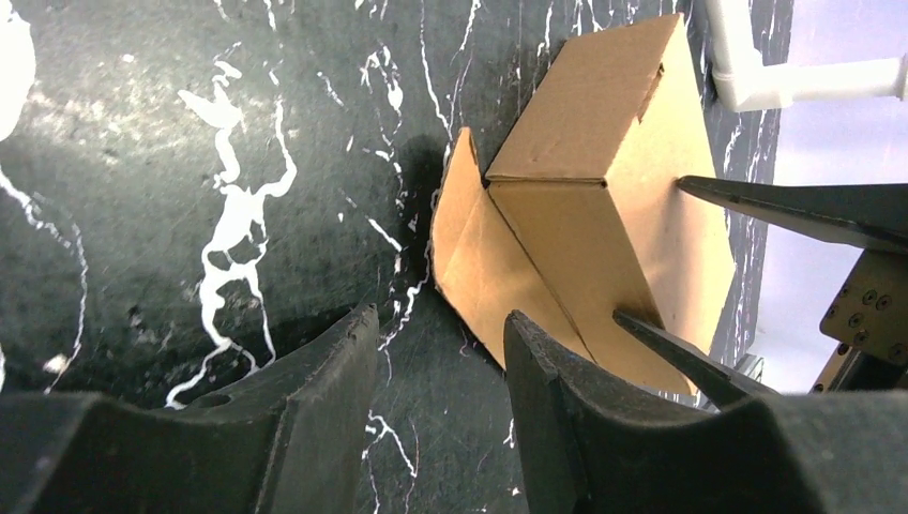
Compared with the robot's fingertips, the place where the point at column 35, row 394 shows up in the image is lower.
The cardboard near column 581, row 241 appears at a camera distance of 18.5 cm.
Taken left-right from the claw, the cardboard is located 5.7 cm right.
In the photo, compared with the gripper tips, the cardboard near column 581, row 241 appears higher.
